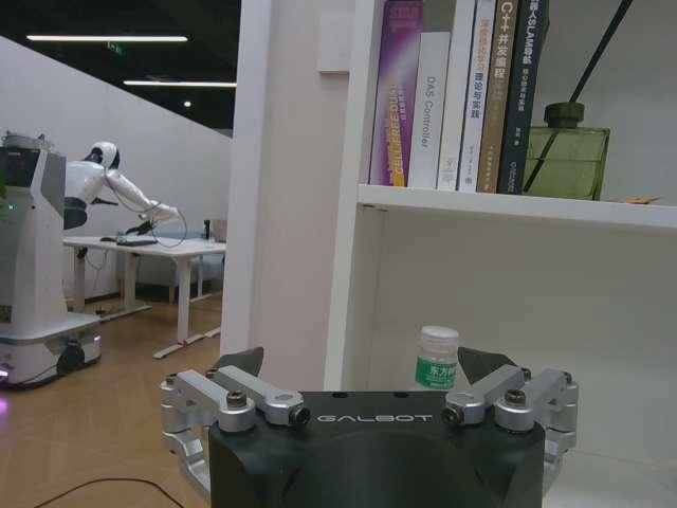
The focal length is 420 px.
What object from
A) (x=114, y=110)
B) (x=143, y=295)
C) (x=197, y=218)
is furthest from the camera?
(x=197, y=218)

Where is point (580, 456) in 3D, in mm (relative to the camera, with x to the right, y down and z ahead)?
(344, 282, 589)

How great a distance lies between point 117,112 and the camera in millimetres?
4001

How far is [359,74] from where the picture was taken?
0.395 meters

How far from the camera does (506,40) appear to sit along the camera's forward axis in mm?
412

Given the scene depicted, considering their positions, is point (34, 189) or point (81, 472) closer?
point (81, 472)

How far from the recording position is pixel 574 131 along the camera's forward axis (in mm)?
459

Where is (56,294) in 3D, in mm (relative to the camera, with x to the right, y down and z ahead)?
(-1559, 196, 2282)

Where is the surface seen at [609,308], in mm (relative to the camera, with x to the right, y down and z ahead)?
(381, 69, 580)

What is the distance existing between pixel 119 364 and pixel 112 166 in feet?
4.133

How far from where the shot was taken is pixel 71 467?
1.606 metres

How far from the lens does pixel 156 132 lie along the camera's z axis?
4470mm

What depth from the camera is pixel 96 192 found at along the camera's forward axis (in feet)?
8.395

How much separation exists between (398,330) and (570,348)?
9.75 inches

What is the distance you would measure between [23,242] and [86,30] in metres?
5.302

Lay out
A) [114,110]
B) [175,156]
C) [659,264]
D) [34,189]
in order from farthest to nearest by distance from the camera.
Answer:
[175,156] → [114,110] → [34,189] → [659,264]

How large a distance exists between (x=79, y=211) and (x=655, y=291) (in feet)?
8.844

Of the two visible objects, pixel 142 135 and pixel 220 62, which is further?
pixel 220 62

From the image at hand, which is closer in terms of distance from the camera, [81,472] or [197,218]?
[81,472]

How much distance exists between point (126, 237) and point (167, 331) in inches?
32.84

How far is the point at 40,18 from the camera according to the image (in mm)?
5900

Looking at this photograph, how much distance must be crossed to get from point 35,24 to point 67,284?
4902 mm

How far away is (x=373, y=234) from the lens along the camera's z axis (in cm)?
54.6
